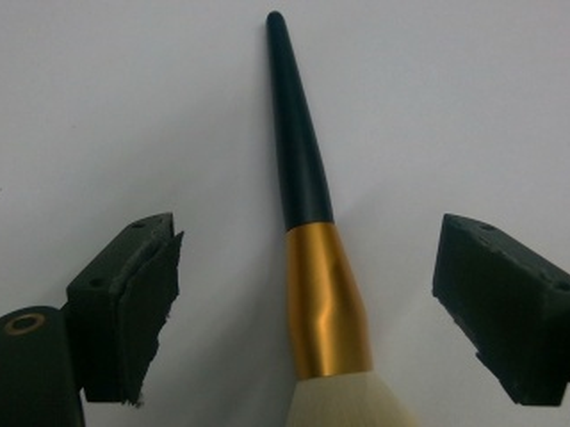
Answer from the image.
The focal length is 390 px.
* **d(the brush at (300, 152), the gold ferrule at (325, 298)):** 54 mm
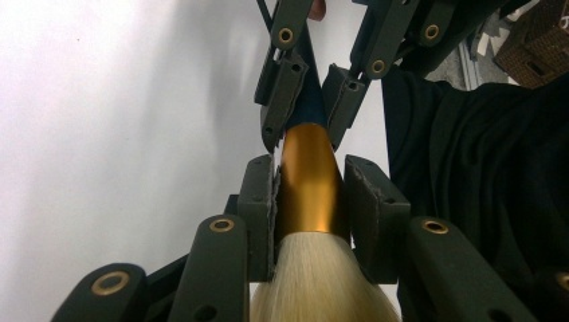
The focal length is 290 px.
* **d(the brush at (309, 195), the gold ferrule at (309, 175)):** 7 mm
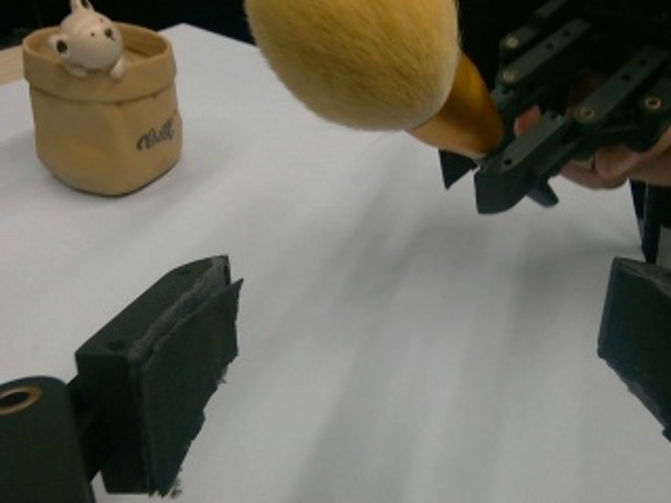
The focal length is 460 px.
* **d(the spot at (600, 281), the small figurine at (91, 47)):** 326 mm
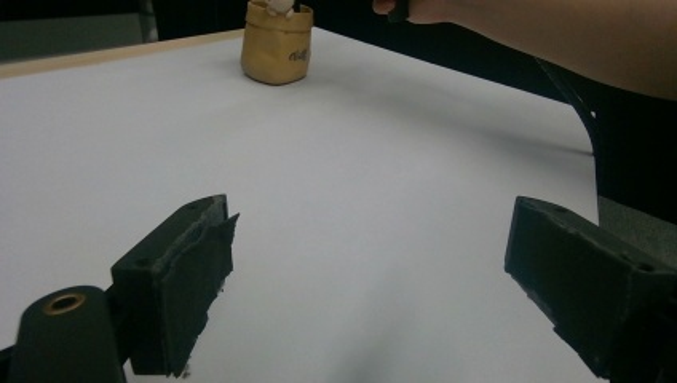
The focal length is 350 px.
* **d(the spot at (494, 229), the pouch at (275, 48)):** 286 mm
